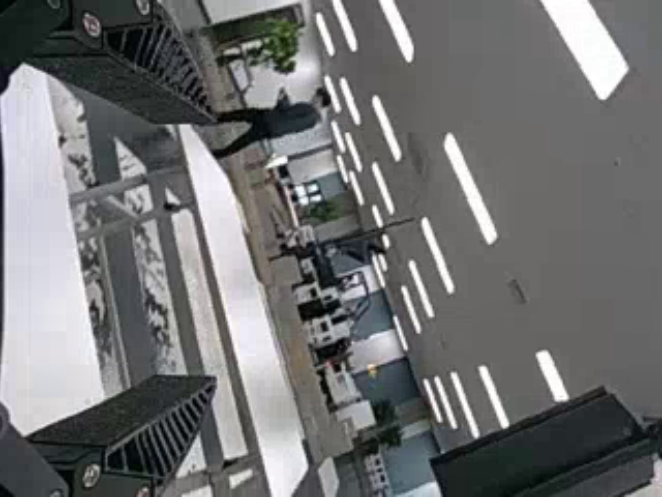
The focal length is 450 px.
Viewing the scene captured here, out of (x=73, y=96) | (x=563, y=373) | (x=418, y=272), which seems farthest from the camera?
(x=418, y=272)

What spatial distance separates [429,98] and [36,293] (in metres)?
5.176

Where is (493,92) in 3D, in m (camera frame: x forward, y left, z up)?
(3.520, -1.323, 1.273)

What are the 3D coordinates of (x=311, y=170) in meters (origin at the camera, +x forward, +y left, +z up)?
(12.734, 0.512, 2.178)

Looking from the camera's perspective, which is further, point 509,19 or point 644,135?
point 509,19

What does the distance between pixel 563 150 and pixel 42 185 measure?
293.8 cm

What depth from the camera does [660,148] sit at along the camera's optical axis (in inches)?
77.33

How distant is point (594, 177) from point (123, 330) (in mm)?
2723

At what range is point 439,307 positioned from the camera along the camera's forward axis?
26.815 ft

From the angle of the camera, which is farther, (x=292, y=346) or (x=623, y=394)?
(x=292, y=346)

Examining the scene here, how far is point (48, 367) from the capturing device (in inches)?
18.98

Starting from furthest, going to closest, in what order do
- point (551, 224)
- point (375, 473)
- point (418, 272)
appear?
point (375, 473)
point (418, 272)
point (551, 224)

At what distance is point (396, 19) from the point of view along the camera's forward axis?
17.701ft

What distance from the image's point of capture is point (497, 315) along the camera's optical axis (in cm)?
510.7

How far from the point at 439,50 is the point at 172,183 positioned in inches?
112.35

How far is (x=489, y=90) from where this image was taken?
358.7 cm

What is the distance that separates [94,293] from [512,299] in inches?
147.66

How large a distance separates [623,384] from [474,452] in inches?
79.95

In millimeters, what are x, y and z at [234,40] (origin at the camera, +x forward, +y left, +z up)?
(9190, 1896, 4168)

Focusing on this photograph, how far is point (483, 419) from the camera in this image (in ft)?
23.742

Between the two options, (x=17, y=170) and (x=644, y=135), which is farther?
(x=644, y=135)

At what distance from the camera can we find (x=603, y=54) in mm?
2127

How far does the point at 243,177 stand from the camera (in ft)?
24.256
